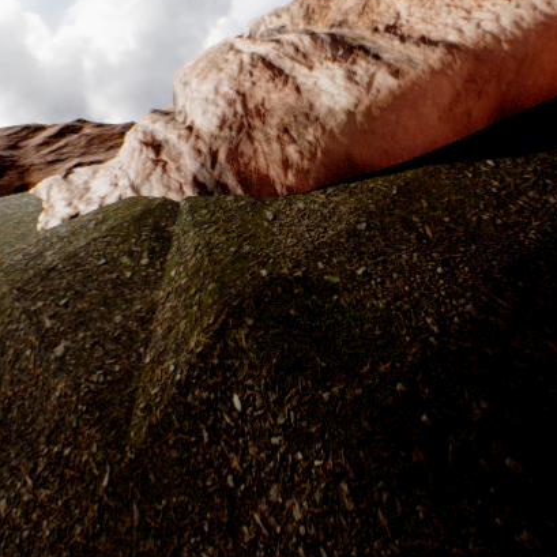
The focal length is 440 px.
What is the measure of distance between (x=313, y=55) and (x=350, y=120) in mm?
1295

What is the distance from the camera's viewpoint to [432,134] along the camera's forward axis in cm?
403

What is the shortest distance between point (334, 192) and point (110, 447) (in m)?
2.62

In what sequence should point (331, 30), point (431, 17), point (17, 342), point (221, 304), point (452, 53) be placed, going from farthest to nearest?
1. point (331, 30)
2. point (431, 17)
3. point (452, 53)
4. point (17, 342)
5. point (221, 304)

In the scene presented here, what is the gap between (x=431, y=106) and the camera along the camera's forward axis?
4.05 m

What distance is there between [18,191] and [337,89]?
532 cm

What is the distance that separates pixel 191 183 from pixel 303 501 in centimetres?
319

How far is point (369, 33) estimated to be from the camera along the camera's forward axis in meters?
4.91

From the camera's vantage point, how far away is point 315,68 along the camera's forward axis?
4.70 m

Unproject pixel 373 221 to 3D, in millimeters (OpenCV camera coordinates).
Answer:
(812, -491, 3559)

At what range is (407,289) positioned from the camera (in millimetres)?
3096

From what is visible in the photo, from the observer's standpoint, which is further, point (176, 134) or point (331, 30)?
point (331, 30)

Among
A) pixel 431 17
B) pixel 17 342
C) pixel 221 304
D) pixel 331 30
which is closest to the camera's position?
pixel 221 304

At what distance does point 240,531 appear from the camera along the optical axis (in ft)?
8.64

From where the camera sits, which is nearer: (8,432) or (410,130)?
(8,432)

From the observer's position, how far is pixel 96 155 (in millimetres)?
7759

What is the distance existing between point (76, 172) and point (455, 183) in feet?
16.1

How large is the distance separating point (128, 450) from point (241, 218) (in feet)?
6.61

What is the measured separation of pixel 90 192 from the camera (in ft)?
17.3

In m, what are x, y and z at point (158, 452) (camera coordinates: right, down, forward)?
(-0.73, 1.08, 2.94)

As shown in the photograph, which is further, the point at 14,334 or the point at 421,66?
the point at 421,66

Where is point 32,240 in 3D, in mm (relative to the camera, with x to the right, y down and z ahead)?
(-2455, -416, 4693)

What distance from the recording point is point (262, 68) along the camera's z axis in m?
4.92
